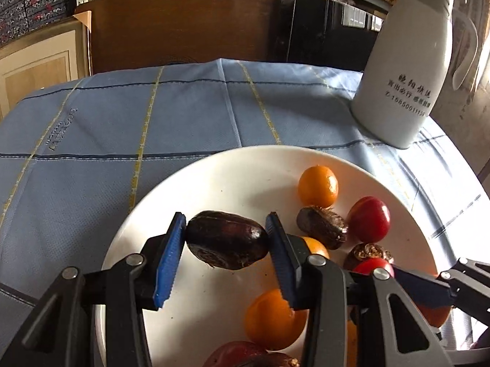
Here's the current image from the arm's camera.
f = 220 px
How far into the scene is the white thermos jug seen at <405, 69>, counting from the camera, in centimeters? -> 21.2cm
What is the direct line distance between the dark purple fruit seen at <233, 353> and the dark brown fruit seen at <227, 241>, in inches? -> 2.4in
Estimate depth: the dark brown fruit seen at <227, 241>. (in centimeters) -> 10.1cm
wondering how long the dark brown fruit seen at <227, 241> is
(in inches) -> 1.6in
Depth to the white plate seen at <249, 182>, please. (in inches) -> 7.3in
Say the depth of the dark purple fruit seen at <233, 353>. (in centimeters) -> 8.1cm
